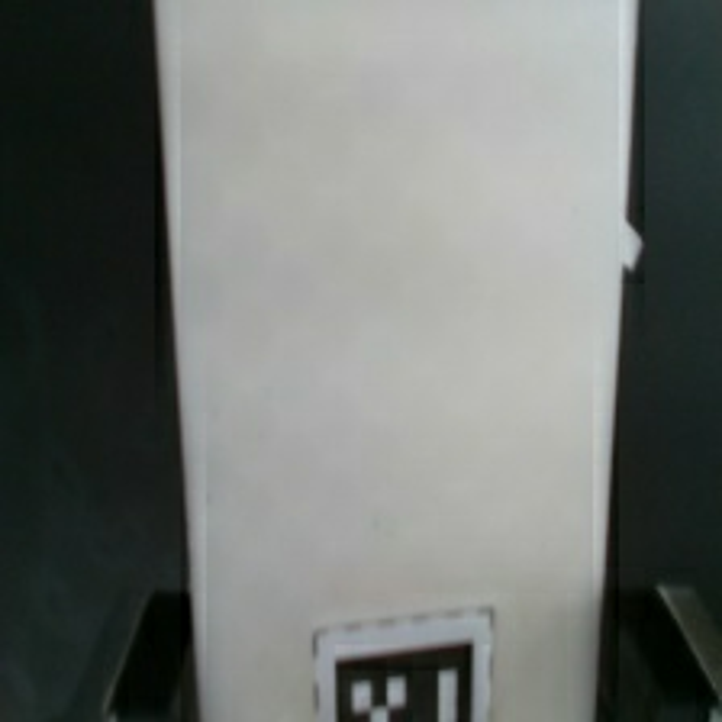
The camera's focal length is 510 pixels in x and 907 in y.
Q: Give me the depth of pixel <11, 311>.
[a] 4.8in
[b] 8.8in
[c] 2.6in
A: b
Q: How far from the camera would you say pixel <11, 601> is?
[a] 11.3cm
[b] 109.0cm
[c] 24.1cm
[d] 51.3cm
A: c
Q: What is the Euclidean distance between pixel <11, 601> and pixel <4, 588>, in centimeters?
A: 0.5cm.
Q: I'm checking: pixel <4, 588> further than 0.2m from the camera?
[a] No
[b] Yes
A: b
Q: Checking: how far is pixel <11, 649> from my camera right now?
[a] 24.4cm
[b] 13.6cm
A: a
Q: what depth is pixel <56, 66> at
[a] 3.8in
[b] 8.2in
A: b
